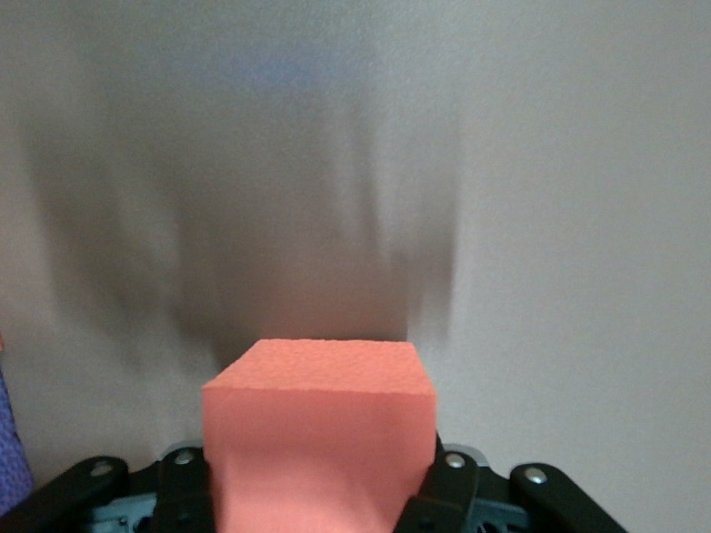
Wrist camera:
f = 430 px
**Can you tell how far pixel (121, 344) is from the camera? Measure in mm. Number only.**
158

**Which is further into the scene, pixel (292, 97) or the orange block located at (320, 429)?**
pixel (292, 97)

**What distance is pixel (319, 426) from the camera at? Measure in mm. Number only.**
103

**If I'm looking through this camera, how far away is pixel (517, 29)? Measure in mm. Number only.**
141

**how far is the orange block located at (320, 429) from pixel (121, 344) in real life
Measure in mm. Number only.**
96

